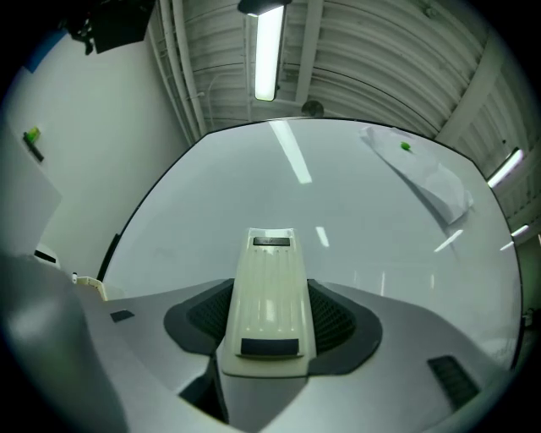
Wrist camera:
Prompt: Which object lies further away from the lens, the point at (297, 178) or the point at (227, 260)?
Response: the point at (297, 178)

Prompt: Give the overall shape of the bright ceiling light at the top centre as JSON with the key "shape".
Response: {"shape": "long rectangle"}

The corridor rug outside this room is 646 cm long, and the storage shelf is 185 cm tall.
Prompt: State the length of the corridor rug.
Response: 646 cm

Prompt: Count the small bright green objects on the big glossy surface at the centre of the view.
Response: One

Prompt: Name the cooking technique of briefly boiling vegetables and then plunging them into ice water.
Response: Blanching

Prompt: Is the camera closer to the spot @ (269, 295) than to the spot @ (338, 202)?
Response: yes

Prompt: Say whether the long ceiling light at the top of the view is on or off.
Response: On

